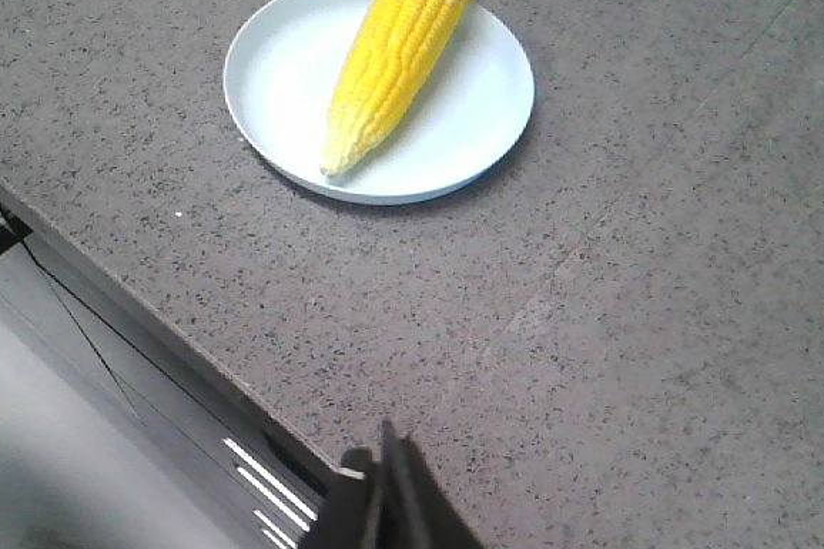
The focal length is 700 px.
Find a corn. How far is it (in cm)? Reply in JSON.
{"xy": [412, 17], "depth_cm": 40.2}
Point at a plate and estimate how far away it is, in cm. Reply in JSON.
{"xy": [466, 117], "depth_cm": 43.4}
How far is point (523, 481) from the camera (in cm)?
32.4
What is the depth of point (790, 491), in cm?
32.7
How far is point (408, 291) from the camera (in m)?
0.372
